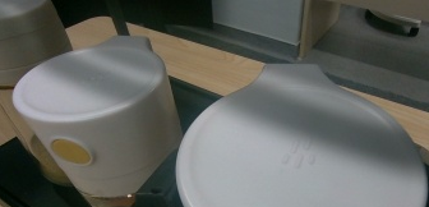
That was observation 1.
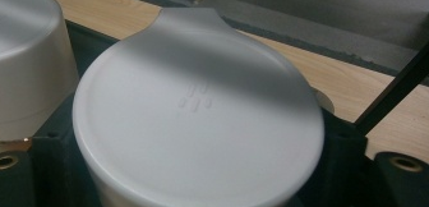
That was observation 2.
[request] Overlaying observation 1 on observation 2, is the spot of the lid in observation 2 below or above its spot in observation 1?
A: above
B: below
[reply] A
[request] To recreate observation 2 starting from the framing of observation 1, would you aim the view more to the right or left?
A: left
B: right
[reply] B
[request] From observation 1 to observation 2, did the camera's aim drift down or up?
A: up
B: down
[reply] B
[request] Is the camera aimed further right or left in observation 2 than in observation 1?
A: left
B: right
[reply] B
